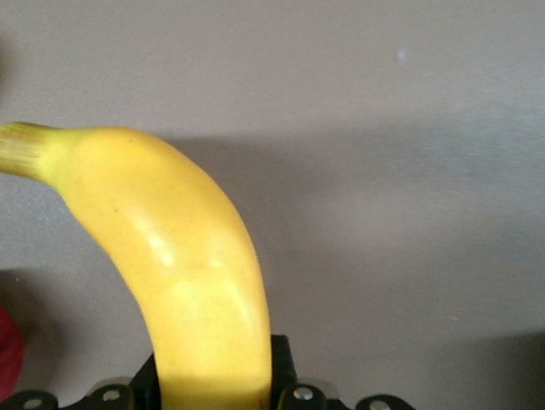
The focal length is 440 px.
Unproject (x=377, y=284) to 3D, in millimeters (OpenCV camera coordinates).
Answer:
(49, 37, 206)

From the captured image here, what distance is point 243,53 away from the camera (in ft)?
0.650

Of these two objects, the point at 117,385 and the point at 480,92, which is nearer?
the point at 117,385

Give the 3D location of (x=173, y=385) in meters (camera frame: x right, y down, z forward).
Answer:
(-0.028, 0.051, 0.121)

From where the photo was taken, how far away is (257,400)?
0.121 metres

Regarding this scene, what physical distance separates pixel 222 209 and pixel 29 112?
129 millimetres

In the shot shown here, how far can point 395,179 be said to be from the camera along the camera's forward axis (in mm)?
203

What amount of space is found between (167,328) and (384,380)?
0.430 ft

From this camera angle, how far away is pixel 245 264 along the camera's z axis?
12.4cm

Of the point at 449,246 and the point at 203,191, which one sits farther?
the point at 449,246

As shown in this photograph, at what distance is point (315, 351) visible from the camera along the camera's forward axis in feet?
0.679

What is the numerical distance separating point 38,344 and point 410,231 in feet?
0.612

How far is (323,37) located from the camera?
198 millimetres

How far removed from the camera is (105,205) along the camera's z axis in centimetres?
12.1

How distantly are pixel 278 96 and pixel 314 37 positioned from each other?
1.21 inches

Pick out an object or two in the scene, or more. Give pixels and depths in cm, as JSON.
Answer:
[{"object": "banana", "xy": [184, 263], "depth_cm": 11.6}]

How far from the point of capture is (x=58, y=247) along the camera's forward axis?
0.202 meters
